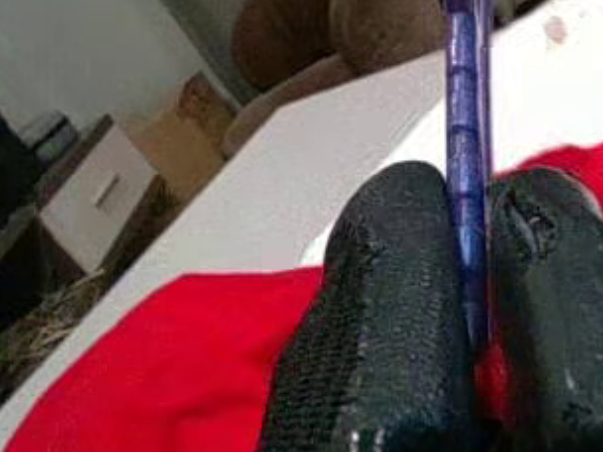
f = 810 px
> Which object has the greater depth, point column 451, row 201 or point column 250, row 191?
point column 250, row 191
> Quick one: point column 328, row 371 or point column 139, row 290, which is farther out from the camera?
point column 139, row 290
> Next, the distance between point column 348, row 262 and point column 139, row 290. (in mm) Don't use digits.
six hundred eighty-four millimetres
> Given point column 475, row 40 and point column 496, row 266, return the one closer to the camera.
point column 496, row 266
